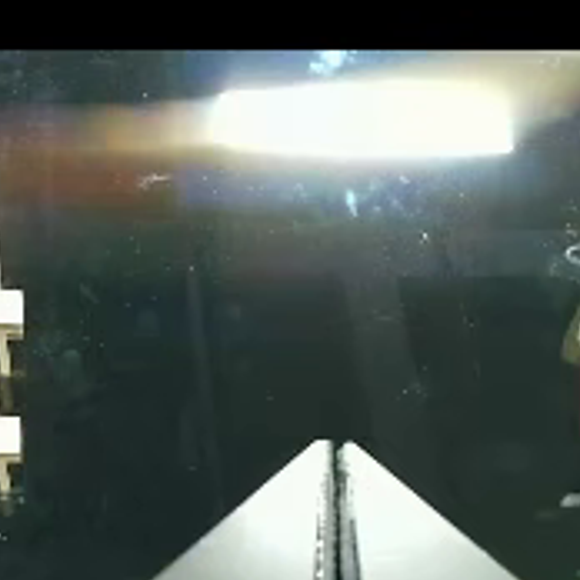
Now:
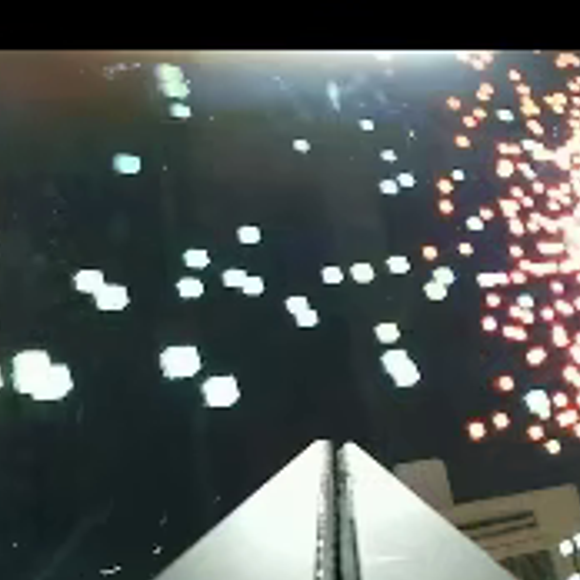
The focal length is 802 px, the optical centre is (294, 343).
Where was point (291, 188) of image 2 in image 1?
[311, 287]
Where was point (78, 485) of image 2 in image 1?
[101, 571]
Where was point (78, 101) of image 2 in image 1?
[113, 208]
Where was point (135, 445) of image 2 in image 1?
[156, 533]
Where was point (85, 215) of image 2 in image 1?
[115, 312]
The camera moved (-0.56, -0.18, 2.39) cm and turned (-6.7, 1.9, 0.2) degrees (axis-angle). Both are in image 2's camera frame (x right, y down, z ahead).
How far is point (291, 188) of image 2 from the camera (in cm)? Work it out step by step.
Match in image 1: (311, 287)
Lens distortion: small
Corrected for the turn = (311, 287) rotated by (6.7, -1.9, -0.2) degrees = (284, 192)
Shift in x = 284 − 291 = -7 px, too small to triangulate
Depth ≈ 62.6 cm
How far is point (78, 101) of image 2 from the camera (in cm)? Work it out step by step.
Match in image 1: (113, 208)
Lens distortion: small
Corrected for the turn = (113, 208) rotated by (6.7, -1.9, -0.2) degrees = (79, 108)
Shift in y = 108 − 101 = 7 px, too small to triangulate
Depth ≈ 59.4 cm
